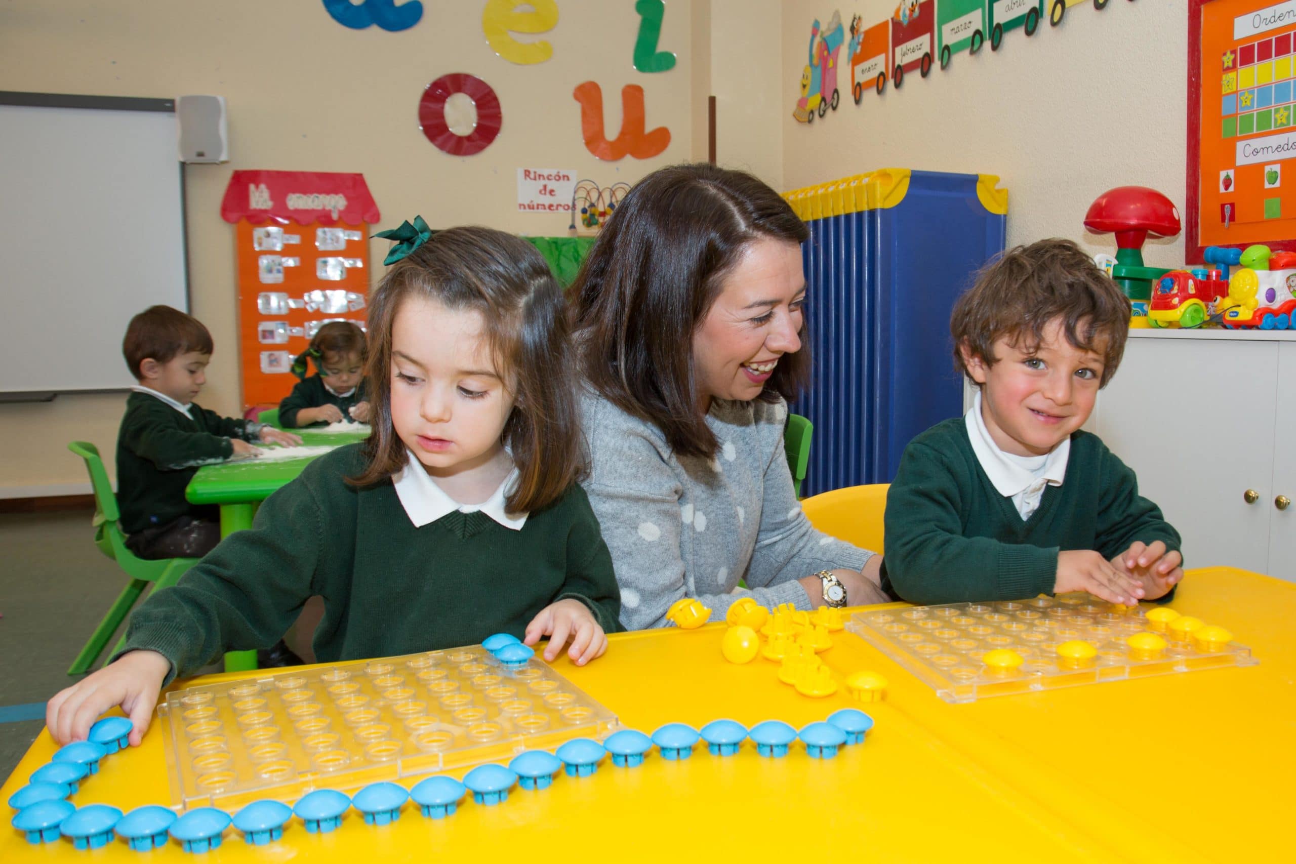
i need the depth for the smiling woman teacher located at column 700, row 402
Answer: I'd say 4.3 feet.
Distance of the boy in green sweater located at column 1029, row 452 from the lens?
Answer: Roughly 4.1 feet from the viewpoint.
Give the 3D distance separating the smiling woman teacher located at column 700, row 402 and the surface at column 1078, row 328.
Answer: I get 1.2 feet.
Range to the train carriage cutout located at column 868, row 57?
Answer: Estimated at 10.3 feet.
